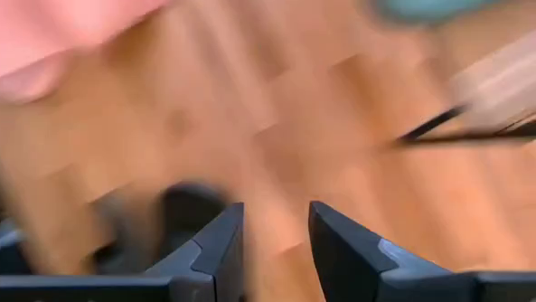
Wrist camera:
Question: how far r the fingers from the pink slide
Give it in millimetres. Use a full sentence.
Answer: The pink slide is located 360 mm from the end effector's fingertips.

